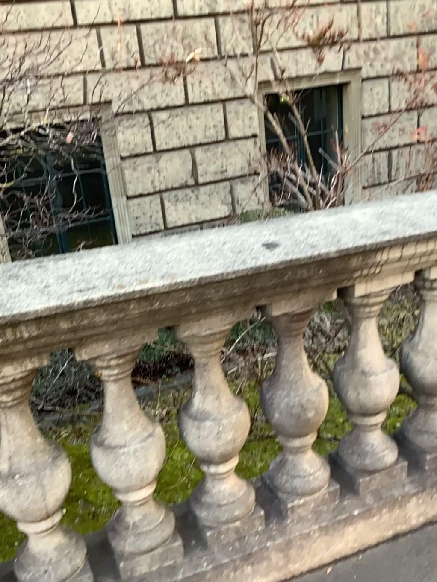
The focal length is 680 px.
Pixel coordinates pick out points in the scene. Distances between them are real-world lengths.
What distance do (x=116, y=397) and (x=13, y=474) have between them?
311 millimetres

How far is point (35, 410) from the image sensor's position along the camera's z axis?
6.87ft

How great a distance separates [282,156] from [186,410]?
3.92ft

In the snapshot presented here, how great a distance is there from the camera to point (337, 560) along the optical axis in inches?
82.7

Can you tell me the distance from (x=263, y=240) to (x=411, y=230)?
1.31 ft

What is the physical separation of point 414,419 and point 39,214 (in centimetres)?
194

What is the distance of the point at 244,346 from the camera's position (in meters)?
3.11

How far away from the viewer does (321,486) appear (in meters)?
2.09

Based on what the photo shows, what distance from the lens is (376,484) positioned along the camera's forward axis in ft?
6.96

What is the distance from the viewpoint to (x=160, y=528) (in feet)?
6.14

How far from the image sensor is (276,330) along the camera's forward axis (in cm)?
194

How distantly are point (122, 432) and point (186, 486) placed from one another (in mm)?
551

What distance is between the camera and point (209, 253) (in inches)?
63.9

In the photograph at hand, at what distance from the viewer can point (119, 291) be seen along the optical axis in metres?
1.48

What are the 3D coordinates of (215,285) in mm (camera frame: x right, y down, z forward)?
(-7, -13, 1564)

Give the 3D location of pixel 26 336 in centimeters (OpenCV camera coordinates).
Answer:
(-41, 10, 145)

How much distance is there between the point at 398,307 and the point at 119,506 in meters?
1.00

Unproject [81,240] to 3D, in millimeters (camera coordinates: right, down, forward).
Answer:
(-679, -250, 3355)
